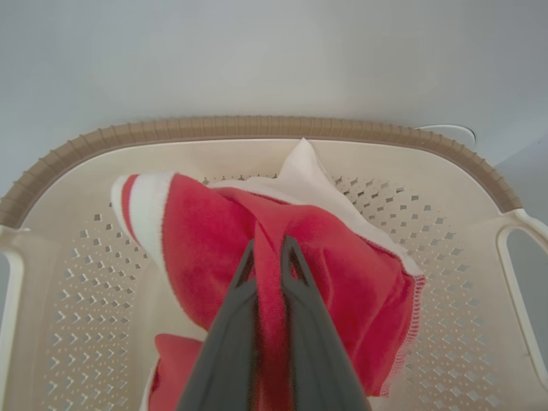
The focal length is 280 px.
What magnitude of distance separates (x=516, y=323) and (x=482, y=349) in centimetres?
2.5

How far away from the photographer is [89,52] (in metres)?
0.098

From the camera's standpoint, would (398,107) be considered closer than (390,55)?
No

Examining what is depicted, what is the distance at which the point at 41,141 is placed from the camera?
0.141 metres

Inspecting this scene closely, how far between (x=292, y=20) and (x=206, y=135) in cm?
7.2

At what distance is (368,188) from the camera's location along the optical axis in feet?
0.580

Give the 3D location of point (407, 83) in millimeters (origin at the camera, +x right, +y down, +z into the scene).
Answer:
(65, -60, 132)

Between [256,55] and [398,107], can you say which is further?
[398,107]

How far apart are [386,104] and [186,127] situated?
0.106 metres

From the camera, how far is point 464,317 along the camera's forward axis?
0.163 meters

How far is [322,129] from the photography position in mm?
150

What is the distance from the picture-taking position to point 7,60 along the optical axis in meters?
0.095

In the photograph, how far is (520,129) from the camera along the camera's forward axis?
0.610 feet

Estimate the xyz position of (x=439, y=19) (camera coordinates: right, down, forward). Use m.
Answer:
(0.063, -0.071, 0.101)

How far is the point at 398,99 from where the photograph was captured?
5.62 inches

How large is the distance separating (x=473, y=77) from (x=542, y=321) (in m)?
0.316

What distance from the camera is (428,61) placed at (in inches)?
4.76

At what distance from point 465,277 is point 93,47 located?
0.215 meters

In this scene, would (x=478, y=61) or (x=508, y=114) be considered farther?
(x=508, y=114)

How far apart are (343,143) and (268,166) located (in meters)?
0.045

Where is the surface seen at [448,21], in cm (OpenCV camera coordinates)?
(6.8, -7.1, 10.2)
